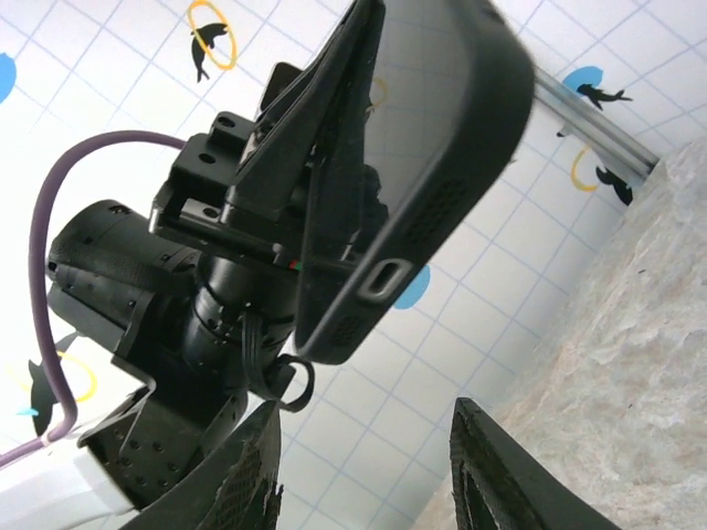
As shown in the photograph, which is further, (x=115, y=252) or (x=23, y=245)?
(x=23, y=245)

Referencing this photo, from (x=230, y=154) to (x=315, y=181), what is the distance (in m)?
0.065

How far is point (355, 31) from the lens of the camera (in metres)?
0.133

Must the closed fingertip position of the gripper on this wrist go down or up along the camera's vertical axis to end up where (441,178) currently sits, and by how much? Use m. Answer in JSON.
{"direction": "up", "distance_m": 0.046}

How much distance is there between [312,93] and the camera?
140 millimetres

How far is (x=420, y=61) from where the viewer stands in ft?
0.247

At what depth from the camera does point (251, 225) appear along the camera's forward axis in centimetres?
15.8

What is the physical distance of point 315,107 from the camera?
14.1cm

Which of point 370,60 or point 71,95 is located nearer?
point 370,60

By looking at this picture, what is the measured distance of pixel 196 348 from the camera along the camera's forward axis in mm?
218

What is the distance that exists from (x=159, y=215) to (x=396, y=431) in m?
0.601

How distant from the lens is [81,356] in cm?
64.6

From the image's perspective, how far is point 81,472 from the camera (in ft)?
0.766

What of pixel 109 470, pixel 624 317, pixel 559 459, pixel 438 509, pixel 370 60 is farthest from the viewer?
pixel 438 509

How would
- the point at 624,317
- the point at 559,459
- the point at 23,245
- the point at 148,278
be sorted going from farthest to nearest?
the point at 23,245 > the point at 624,317 > the point at 559,459 > the point at 148,278

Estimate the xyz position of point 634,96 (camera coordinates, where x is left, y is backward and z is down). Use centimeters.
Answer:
(-38.8, -59.9, -23.7)

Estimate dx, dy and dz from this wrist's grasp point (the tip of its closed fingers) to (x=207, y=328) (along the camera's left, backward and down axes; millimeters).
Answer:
(75, -113, -4)

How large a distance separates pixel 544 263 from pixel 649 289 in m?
0.216

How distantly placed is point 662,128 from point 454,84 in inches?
28.63

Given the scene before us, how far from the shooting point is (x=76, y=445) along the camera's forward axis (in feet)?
0.778

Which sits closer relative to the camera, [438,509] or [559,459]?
[559,459]

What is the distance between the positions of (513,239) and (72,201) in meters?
0.682

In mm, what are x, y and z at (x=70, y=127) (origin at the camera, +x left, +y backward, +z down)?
(433, -644, -208)

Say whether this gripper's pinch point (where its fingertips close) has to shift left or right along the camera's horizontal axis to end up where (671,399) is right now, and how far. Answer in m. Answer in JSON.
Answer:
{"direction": "right", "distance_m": 0.270}

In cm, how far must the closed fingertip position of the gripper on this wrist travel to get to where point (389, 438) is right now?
62.8

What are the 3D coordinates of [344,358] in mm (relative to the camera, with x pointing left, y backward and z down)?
(3, -88, 19)

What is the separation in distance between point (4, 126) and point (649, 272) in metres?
0.903
